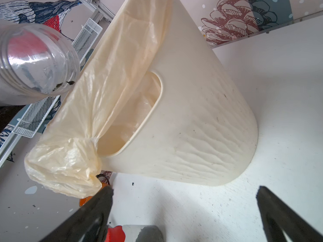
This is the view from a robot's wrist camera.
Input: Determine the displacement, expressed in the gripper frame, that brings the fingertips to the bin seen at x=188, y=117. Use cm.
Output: right 0.5 / up 1.1 / forward 7.6
